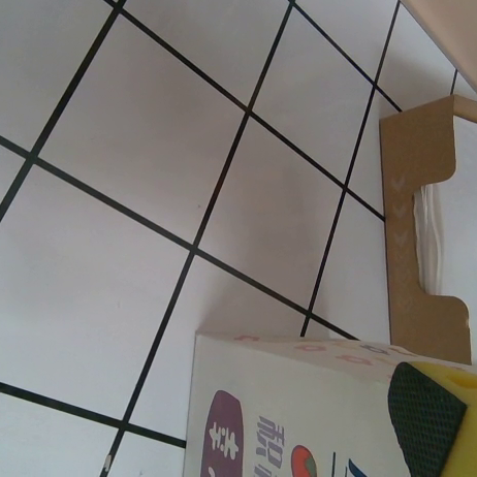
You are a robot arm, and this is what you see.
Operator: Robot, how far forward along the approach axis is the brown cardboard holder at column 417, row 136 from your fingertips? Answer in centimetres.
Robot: Approximately 23.5 centimetres.
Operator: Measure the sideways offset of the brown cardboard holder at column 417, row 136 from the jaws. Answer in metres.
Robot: Right: 0.170 metres.
